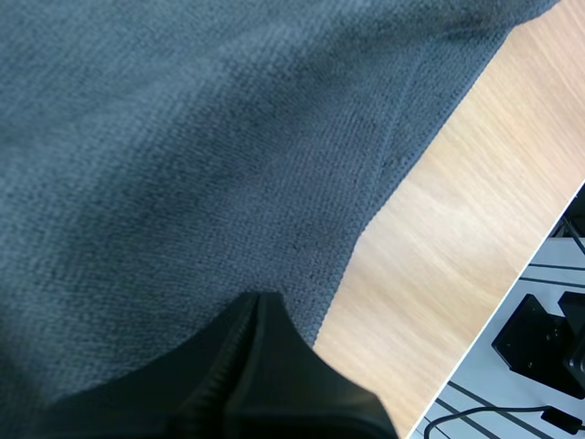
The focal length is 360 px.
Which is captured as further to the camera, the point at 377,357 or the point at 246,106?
the point at 377,357

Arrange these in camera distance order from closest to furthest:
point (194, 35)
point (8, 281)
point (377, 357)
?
point (8, 281)
point (194, 35)
point (377, 357)

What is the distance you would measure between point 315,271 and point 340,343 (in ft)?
0.104

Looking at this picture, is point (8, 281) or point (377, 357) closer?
point (8, 281)

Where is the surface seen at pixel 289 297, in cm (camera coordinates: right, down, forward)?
(-0.3, 2.8, 12.4)

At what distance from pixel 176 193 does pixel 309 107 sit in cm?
5.4

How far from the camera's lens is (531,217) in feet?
0.545

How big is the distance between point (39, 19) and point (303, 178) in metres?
0.094

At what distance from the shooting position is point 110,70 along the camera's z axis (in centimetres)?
11.1

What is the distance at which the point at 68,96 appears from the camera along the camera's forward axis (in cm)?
10.8

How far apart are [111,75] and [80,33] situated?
0.050 feet

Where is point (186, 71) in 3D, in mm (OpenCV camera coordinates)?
(-35, -45, 110)

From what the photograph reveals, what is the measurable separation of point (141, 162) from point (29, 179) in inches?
1.18

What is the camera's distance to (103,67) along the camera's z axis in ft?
0.364

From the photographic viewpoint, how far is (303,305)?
0.412 ft

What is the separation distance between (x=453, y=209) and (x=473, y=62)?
0.063m

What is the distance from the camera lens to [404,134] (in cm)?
13.7

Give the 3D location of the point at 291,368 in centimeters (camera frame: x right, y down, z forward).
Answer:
(-0.1, 2.9, 6.9)

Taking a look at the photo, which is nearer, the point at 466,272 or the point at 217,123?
the point at 217,123

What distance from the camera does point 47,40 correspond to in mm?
107

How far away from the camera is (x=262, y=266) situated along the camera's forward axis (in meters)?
0.121

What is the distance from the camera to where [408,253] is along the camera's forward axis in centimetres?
14.5

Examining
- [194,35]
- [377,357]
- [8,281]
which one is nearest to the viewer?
[8,281]
